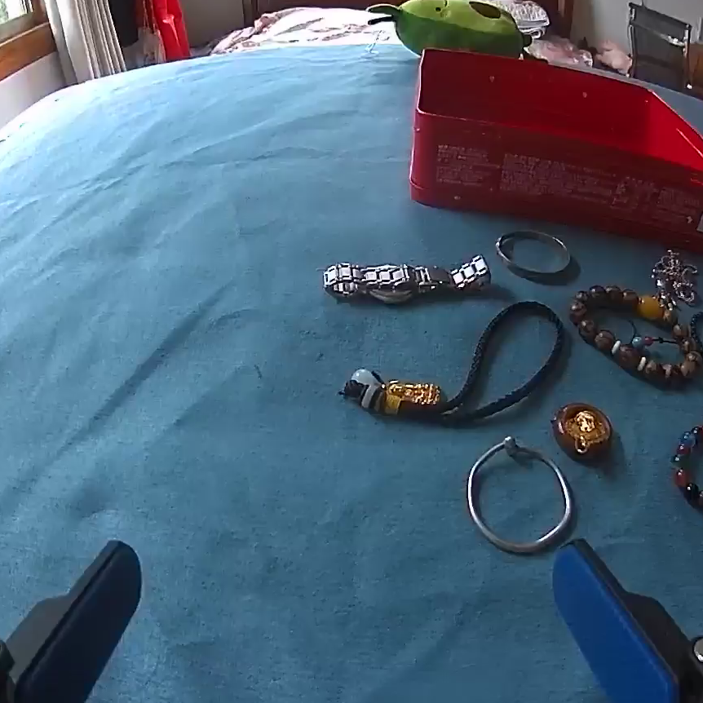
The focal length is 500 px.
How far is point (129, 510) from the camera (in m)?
0.198
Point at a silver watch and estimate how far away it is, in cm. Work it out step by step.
Pixel: (403, 280)
Opposite edges: (323, 286), (491, 276)
Apparent size = √((491 − 323)² + (286 − 276)²) = 168 px
Physical size ≈ 9.3 cm
Distance = focal length × physical size / apparent size = 500 × 9.3 / 168 = 27.7 cm
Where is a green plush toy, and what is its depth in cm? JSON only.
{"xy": [456, 25], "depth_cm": 52.2}
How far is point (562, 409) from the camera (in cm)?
21.6
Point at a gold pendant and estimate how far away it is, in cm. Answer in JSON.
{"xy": [584, 431], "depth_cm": 20.2}
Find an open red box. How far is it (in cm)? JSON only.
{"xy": [566, 160], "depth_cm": 27.8}
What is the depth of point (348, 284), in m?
0.265
